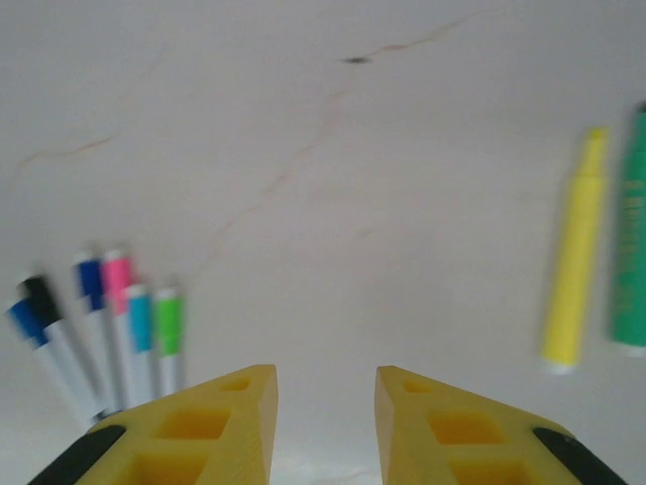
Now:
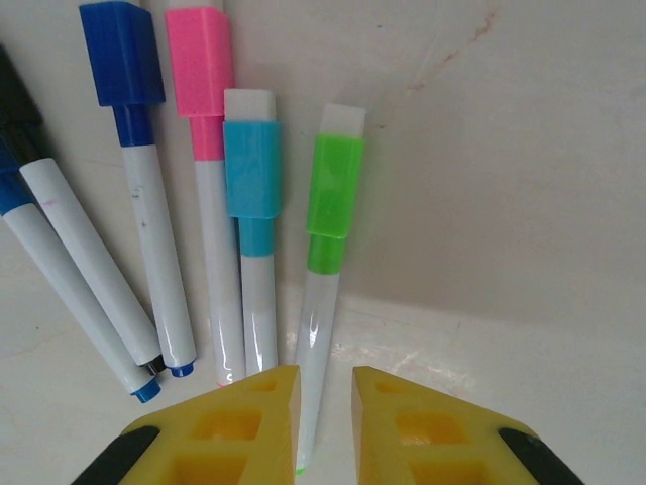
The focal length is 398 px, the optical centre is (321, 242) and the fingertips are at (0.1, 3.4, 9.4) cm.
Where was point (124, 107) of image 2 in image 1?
[89, 297]
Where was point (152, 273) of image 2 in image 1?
[102, 367]
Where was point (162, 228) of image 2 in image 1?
[103, 346]
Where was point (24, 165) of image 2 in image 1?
[49, 325]
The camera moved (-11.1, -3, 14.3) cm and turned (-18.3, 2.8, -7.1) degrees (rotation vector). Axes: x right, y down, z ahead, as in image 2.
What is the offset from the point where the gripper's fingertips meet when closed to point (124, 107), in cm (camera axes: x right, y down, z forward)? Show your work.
Match in image 1: (89, 297)
Lens distortion: small
With the camera's turn undone = (89, 297) rotated by (18.3, -2.8, 7.1) degrees = (60, 137)
Disparity in x = 60 - 124 = -64 px
Pixels from centre = 60 - 321 = -261 px
Depth = (focal length * move right - pixels from centre * move ahead) / disparity = (398 * (-11.1) - (-261) * 14.3) / (-64) = (-4417.8 - (-3732.3)) / (-64) = -685.5 / (-64) = 10.7 cm
Right of the camera = (x - centre x) * depth / focal length = (124 - 321) * 10.7 / 398 = -5.3 cm
Down from the camera = (y - centre y) * depth / focal length = (107 - 242) * 10.7 / 398 = -3.6 cm
Offset = (right, down, depth) - fingertips = (-5.3, -3.6, 10.7) - (0.1, 3.4, 9.4) = (-5.4, -7.0, 1.3) cm
Is that point where the fingertips would close? no
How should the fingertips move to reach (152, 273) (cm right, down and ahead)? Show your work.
Match in image 1: (102, 367)
Lens distortion: too large to triangulate
Depth ~ 11.4 cm
Right of the camera = (x - centre x) * depth / focal length = (152 - 321) * 11.4 / 398 = -4.8 cm
Down from the camera = (y - centre y) * depth / focal length = (273 - 242) * 11.4 / 398 = 0.9 cm
Offset = (right, down, depth) - fingertips = (-4.8, 0.9, 11.4) - (0.1, 3.4, 9.4) = (-4.9, -2.5, 2.0) cm
Is that point where the fingertips would close? no
